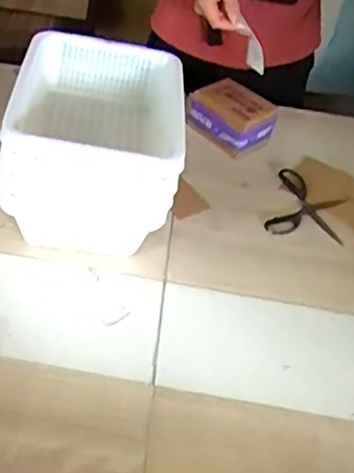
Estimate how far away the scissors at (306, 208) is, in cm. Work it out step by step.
Opposite edges: (264, 228), (342, 241)
Real size across the view ≈ 15.0 cm
Size in pixels = sqrt((342 - 264)^2 + (241 - 228)^2) = 79 px
Focal length ≈ 620 px
Distance = focal length * real size / size in pixels = 620 * 15.0 / 79 = 117.7 cm
